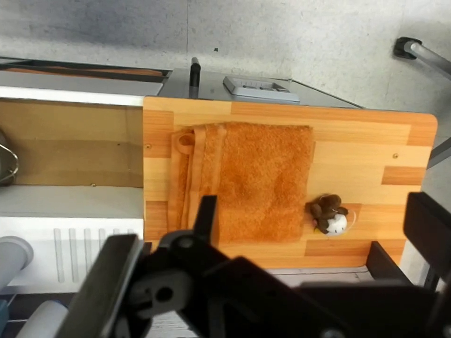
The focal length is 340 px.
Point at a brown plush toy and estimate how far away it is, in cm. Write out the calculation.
Position in the image: (324, 207)
Edge pixels: (314, 220), (340, 204)
Size in pixels = sqrt((340 - 314)**2 + (220 - 204)**2) = 31 px
Physical size ~ 4.3 cm
Depth = focal length * physical size / size in pixels = 340 * 4.3 / 31 = 47.2 cm
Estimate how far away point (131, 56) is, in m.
0.92
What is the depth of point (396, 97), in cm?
108.4
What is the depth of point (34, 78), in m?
0.44
